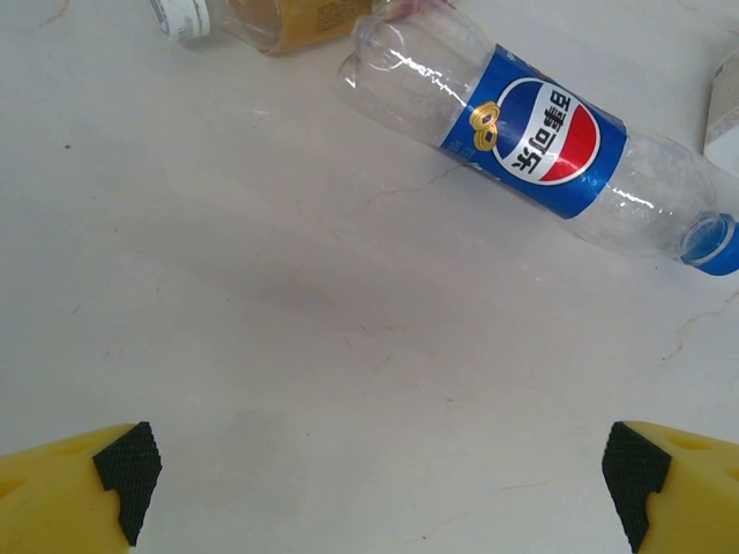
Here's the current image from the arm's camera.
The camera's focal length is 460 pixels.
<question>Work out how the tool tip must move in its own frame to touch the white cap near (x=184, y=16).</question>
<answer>Left by 0.084 m, up by 0.089 m, forward by 0.156 m</answer>
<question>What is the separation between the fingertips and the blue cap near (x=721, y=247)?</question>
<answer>0.231 m</answer>
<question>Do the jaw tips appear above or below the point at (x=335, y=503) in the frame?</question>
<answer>Above</answer>
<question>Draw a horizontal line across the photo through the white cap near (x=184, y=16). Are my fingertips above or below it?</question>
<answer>Below</answer>
